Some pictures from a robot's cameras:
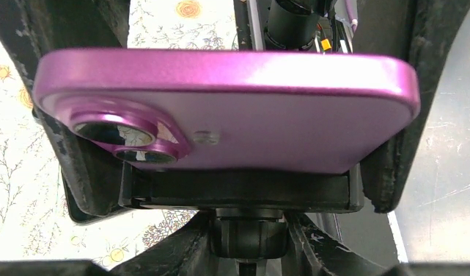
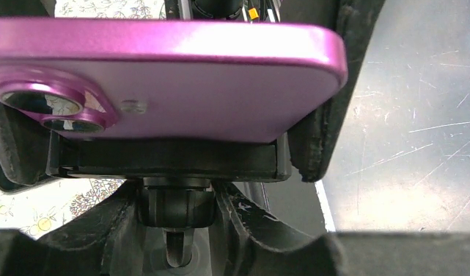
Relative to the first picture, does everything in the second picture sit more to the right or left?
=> left
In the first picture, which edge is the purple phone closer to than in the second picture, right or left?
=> right
